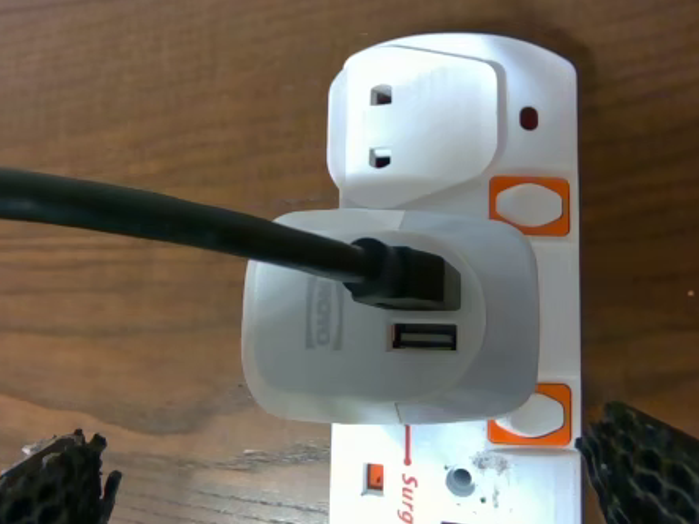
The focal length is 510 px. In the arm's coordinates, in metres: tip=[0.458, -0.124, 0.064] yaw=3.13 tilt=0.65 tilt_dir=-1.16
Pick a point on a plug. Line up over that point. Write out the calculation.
Plug: at (349, 362)
Spot straight below the gripper: (376, 432)
Error right in the picture ≈ 0.002 m
Error up in the picture ≈ 0.019 m
Picture right, in the arm's axes = (cos(yaw), sin(yaw)) = (cos(3.13), sin(3.13)) = (-1.000, 0.012)
Picture up, in the arm's axes = (-sin(yaw), cos(yaw)) = (-0.012, -1.000)
Move = error right × picture right + error up × picture up = 0.002 × (-1.000, 0.012) + 0.019 × (-0.012, -1.000) = (-0.002, -0.019) m
Goal = tip + move = (0.458, -0.124) + (-0.002, -0.019) = (0.456, -0.143) m
Distance to move = √((-0.002)² + (-0.019)²) = 0.019 m
Lined up before moving (within 0.02 m)? 0.019 < 0.02, so yes
